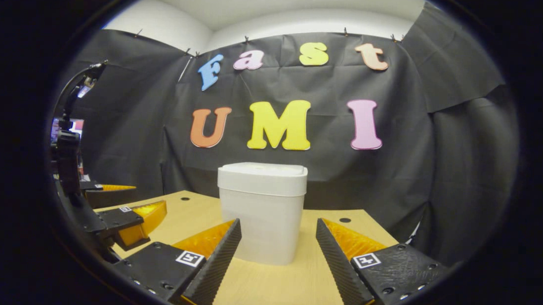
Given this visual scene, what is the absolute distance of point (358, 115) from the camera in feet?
2.263

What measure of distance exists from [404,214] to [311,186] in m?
0.610

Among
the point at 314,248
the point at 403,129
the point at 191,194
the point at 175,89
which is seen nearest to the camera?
the point at 314,248

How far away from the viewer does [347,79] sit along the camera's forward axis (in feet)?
2.401

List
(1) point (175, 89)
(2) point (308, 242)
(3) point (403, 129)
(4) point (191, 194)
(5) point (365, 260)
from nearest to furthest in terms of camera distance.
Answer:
(5) point (365, 260) → (2) point (308, 242) → (3) point (403, 129) → (4) point (191, 194) → (1) point (175, 89)

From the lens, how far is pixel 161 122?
0.992 m

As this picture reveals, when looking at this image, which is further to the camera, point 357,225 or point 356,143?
point 356,143

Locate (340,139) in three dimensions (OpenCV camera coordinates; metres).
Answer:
(0.339, -0.074, 0.726)

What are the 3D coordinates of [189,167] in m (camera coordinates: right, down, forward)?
(-0.563, 0.112, 0.973)

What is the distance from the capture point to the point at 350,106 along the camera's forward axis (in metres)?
0.709

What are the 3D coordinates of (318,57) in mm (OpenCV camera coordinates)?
(285, -676, 790)

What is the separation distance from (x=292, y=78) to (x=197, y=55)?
1023mm

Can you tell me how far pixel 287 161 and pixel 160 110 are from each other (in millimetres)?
1056

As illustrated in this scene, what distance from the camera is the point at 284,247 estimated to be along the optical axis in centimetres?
31.3

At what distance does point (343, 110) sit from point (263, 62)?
0.642m

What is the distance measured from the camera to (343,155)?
0.715m

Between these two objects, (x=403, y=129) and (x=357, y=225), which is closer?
(x=357, y=225)

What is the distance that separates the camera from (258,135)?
87.5cm

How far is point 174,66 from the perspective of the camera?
982 mm

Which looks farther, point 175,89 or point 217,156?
point 175,89

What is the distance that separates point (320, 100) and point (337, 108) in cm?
10.5

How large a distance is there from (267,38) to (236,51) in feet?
0.874

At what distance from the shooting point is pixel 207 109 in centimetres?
98.3
